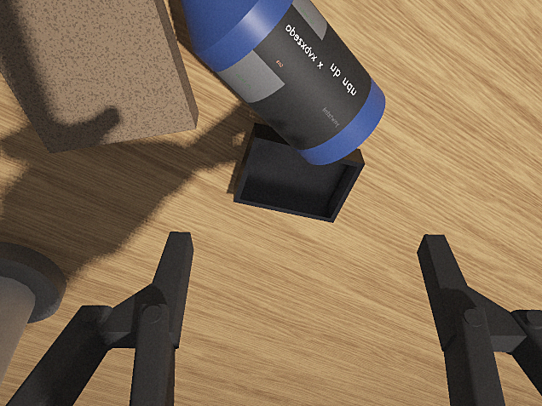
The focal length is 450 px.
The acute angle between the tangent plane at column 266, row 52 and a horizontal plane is 8 degrees.
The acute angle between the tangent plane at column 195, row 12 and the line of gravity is 45 degrees.
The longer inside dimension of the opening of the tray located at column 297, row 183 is 71 millimeters.
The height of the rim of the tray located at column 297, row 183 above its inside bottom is 15 millimeters.
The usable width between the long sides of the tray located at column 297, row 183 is 50 millimeters.
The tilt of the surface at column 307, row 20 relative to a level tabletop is 57 degrees.
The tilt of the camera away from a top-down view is 41 degrees.
